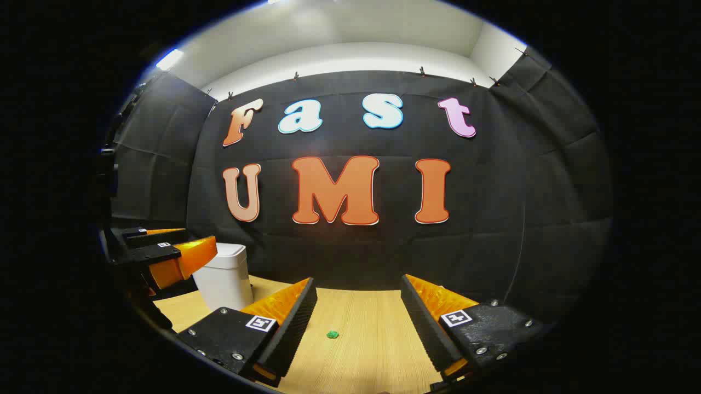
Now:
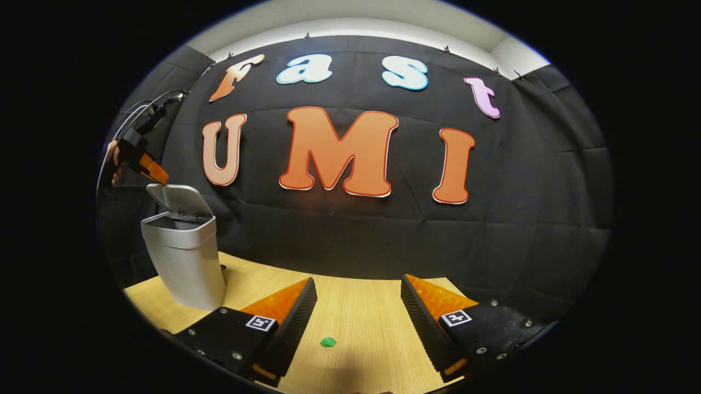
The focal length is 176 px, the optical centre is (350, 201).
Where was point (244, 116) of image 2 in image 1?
[258, 166]
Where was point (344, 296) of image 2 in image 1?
[350, 304]
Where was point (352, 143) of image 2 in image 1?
[345, 185]
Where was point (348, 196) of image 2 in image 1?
[345, 226]
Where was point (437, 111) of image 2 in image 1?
[413, 145]
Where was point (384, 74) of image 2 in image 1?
[365, 117]
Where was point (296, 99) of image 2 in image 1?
[297, 147]
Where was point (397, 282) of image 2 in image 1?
[397, 291]
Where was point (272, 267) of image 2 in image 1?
[292, 285]
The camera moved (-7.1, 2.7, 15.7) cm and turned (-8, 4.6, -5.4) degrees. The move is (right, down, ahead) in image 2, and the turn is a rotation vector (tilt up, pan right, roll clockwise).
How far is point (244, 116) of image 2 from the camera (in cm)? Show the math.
Same point in image 1: (258, 166)
Lens distortion: too large to triangulate
Depth ≈ 49.5 cm
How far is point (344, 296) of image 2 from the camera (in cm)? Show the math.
Same point in image 1: (350, 304)
Lens distortion: too large to triangulate
Depth ≈ 49.6 cm
